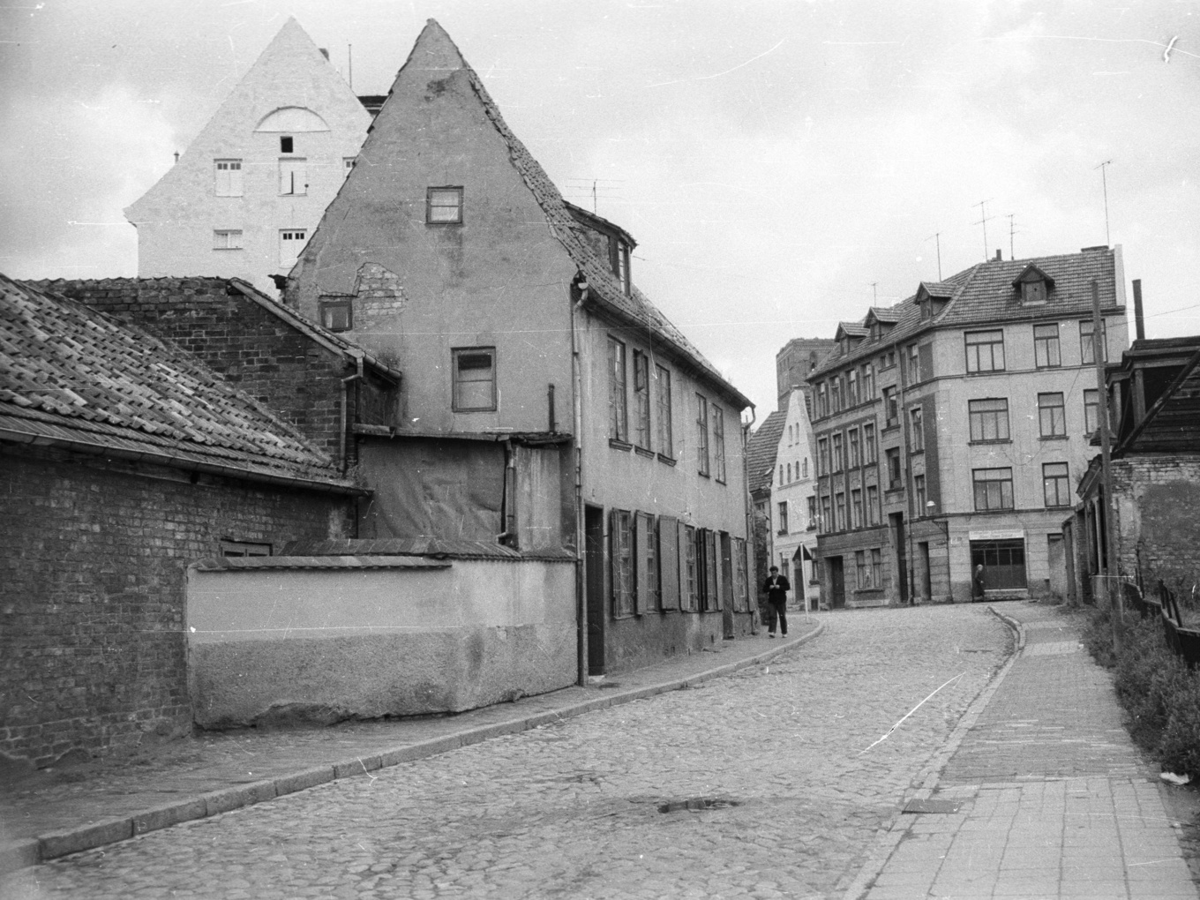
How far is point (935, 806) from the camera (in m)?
8.766
